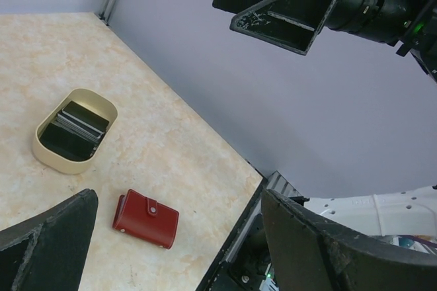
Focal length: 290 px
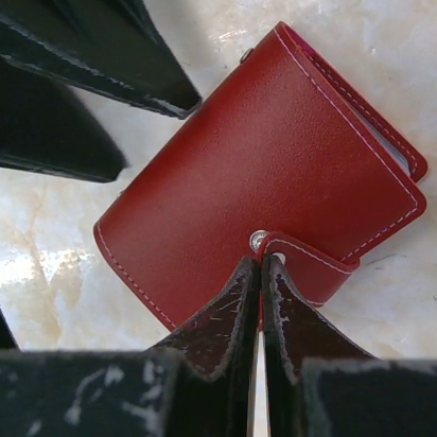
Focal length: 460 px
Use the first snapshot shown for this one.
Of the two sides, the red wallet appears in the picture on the left.
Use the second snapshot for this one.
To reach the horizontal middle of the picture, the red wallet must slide left.
